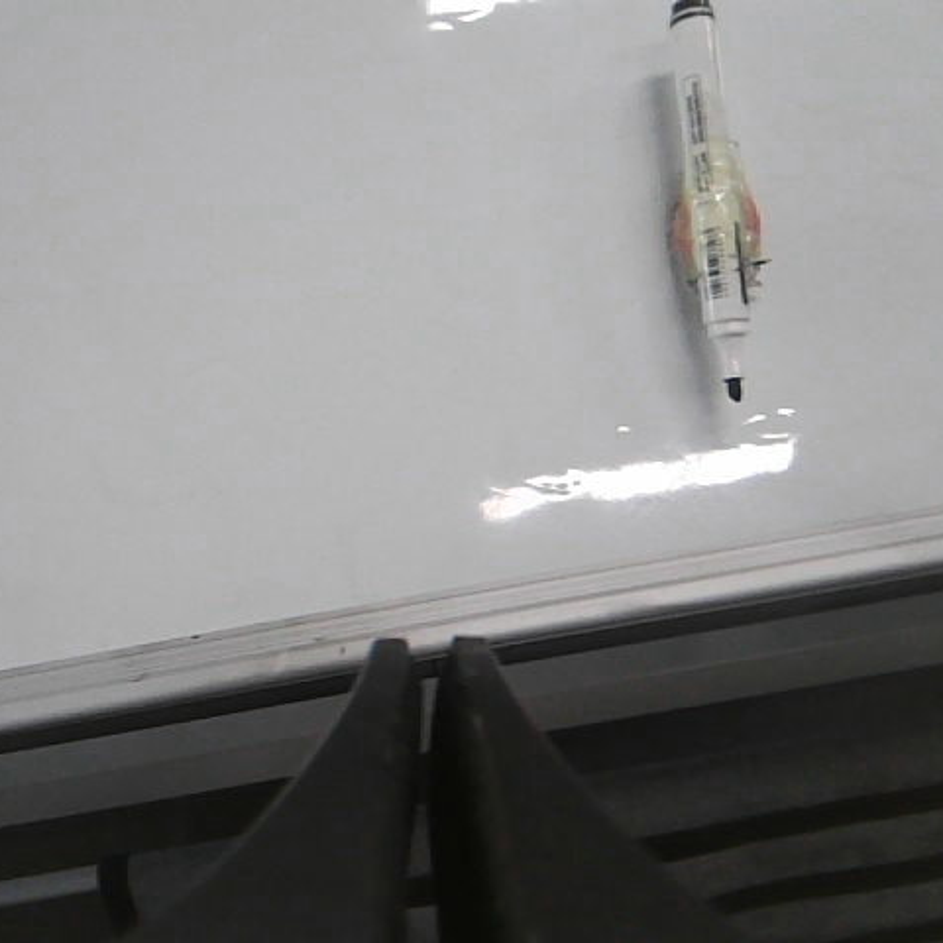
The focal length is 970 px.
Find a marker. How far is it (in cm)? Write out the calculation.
Position in the image: (716, 215)
Edges: (677, 205), (749, 195)
Apparent span = sqrt((749 - 677)^2 + (205 - 195)^2) = 73 px
Physical span: about 2.5 cm
Depth = focal length * physical span / apparent span = 970 * 2.5 / 73 = 33.2 cm
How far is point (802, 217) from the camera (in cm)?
34.4
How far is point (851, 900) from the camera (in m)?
0.42
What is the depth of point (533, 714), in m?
0.36
